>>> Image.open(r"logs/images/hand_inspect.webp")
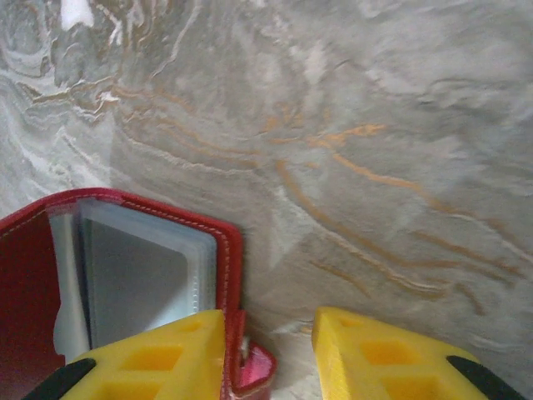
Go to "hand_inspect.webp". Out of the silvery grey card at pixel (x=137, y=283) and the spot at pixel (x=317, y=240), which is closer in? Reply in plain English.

The spot at pixel (x=317, y=240), by the look of it.

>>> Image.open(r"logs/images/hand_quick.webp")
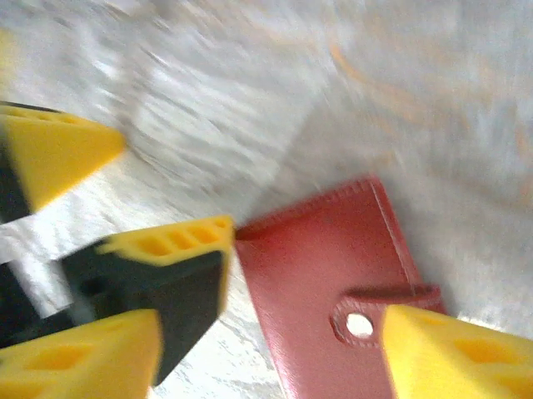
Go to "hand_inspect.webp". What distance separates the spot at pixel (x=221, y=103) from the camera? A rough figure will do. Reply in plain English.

That's 4 inches.

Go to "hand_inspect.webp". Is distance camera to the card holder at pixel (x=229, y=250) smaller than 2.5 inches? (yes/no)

no

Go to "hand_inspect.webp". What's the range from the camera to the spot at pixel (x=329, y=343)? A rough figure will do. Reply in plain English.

3 inches or so.

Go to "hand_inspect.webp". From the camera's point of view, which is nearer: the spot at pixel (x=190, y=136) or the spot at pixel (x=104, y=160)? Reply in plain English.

It looks like the spot at pixel (x=190, y=136) is nearer.

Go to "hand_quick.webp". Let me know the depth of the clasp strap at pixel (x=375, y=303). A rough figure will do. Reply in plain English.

It's 5 inches away.

